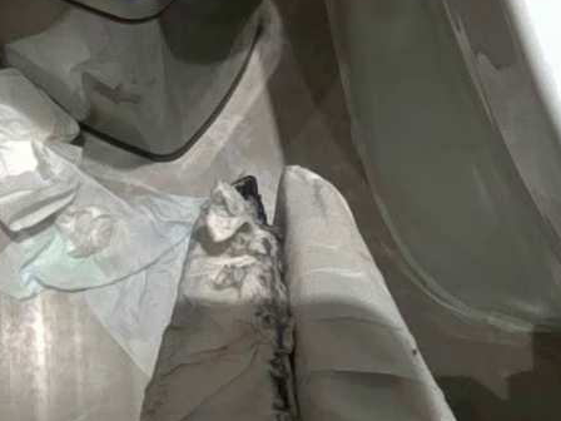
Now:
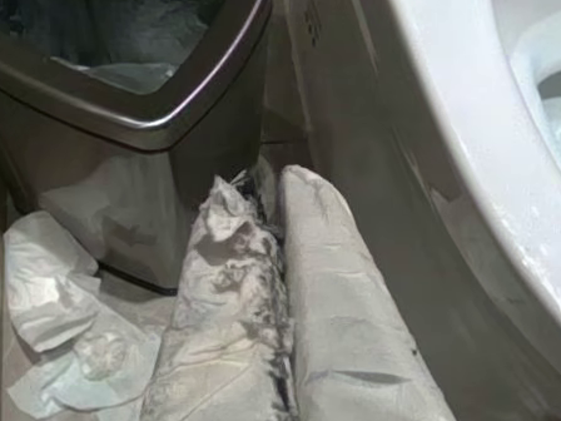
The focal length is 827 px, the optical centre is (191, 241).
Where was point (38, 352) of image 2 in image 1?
[15, 230]
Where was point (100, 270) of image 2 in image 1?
[82, 132]
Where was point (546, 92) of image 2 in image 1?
out of view
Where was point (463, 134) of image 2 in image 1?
[554, 44]
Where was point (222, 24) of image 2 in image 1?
out of view
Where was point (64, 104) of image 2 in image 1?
out of view
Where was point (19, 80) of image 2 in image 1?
out of view
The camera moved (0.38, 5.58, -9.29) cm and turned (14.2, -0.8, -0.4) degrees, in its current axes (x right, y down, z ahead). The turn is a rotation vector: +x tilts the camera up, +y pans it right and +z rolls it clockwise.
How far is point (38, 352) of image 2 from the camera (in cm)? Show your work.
Same point in image 1: (15, 230)
Lens distortion: small
Without the rotation = (15, 230) rotated by (-14.2, 0.8, 0.4) degrees = (22, 437)
Parallax in y = 437 - 352 = 85 px
Pixels from centre = 437 - 241 = 196 px
Depth = (focal length * move down - pixels from centre * move ahead) / parallax = (827 * 5.58 - 196 * (-9.29)) / 85 = (4614.66 - (-1820.84)) / 85 = 6435.5 / 85 = 75.7 cm
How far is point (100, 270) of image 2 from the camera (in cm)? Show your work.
Same point in image 1: (82, 132)
Lens distortion: small
Without the rotation = (82, 132) rotated by (-14.2, 0.8, 0.4) degrees = (94, 337)
Parallax in y = 337 - 270 = 67 px
Pixels from centre = 337 - 241 = 96 px
Depth = (focal length * move down - pixels from centre * move ahead) / parallax = (827 * 5.58 - 96 * (-9.29)) / 67 = (4614.66 - (-891.84)) / 67 = 5506.5 / 67 = 82.2 cm
